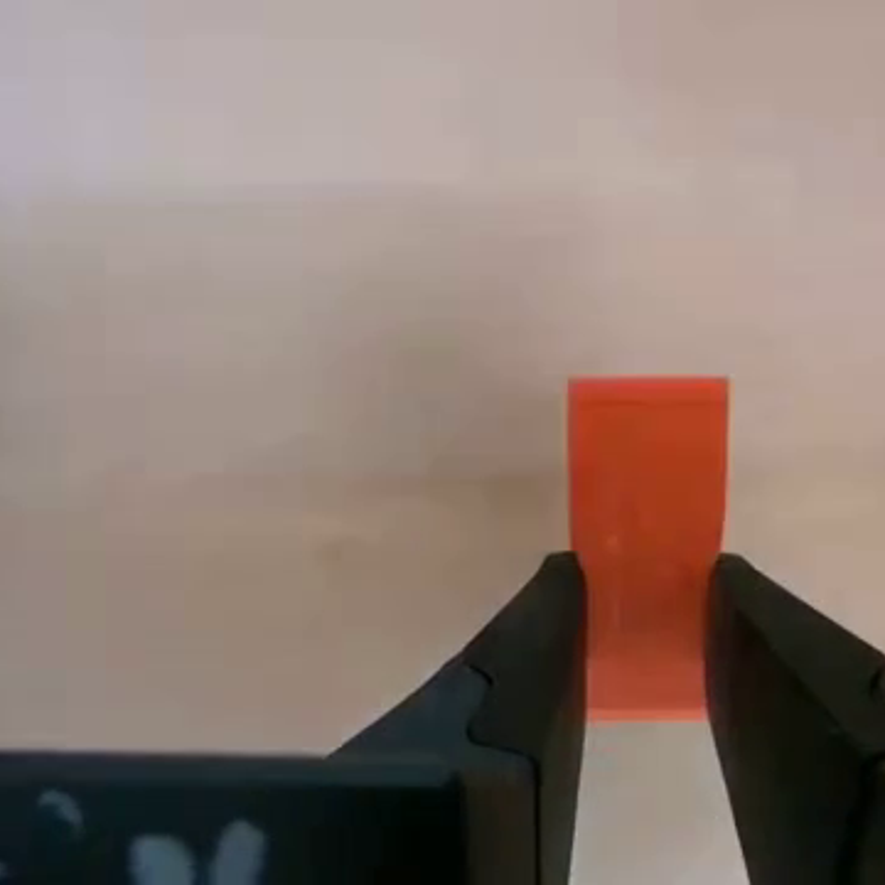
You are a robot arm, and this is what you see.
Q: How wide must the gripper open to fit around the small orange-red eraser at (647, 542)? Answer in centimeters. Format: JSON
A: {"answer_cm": 1.8}
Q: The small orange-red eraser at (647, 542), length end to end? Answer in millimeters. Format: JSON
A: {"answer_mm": 45}
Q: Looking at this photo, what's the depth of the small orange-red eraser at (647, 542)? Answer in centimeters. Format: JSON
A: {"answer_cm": 9.9}
